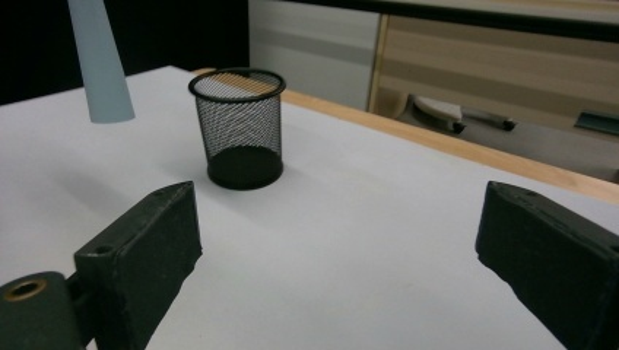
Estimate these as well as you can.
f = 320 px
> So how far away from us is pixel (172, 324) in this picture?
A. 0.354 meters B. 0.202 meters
B. 0.202 meters
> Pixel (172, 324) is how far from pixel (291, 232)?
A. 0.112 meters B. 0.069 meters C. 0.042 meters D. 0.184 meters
A. 0.112 meters
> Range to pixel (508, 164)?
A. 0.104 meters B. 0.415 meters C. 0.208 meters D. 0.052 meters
B. 0.415 meters
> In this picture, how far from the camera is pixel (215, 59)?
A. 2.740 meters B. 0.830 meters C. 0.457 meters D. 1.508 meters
D. 1.508 meters
